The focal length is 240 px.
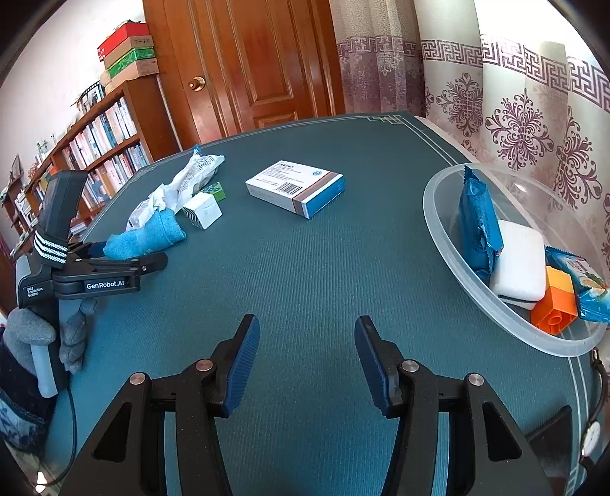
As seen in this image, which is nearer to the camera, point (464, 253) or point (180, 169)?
point (464, 253)

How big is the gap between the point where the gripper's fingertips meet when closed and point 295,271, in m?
0.07

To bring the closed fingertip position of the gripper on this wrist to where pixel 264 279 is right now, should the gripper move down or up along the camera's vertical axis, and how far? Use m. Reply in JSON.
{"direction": "up", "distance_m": 0.020}

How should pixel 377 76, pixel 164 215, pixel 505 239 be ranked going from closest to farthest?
pixel 505 239 < pixel 164 215 < pixel 377 76

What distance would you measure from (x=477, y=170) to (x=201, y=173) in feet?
1.20

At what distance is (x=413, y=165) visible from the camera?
0.903 feet

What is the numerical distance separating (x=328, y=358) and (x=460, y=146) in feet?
1.33

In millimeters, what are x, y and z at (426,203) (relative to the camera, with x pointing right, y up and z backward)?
(97, 44, -167)

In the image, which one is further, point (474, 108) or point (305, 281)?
point (474, 108)

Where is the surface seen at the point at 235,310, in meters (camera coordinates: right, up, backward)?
(-0.054, -0.040, -0.173)

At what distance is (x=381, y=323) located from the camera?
0.14m

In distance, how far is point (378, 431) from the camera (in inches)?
3.92

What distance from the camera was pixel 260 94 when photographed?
82.0cm

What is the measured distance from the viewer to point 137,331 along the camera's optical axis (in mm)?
170

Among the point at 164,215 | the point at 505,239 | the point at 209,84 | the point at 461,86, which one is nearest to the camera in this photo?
the point at 505,239

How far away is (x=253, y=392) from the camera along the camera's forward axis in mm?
128

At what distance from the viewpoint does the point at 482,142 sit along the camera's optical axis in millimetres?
248

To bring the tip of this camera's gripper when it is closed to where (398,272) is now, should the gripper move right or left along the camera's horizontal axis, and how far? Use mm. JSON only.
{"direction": "right", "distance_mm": 70}

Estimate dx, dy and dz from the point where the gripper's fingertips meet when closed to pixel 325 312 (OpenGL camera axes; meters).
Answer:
(0.013, -0.001, -0.030)

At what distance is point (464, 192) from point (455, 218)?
37mm

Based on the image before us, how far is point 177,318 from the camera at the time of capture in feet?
0.58

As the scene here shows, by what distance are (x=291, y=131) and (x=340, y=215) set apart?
12.58 inches

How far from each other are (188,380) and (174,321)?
0.13 metres

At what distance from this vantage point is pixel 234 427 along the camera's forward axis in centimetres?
11.2

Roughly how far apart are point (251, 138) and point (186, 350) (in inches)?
17.90

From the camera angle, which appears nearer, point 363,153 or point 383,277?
point 383,277

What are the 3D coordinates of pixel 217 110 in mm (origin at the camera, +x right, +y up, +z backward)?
(-400, 669, -851)
